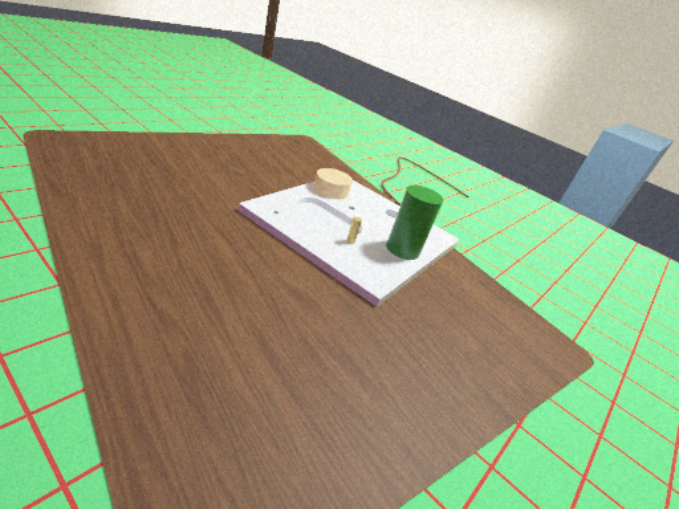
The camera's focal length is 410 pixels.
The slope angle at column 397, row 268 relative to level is 0 degrees.
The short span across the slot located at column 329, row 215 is 3.9 cm.
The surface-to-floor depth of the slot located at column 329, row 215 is 0.7 cm.
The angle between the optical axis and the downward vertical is 57 degrees.
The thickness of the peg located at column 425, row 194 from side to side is 3.9 cm.
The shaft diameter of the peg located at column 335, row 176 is 4.6 cm.
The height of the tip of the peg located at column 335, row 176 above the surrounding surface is 2.0 cm.
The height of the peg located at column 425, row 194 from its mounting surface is 6.8 cm.
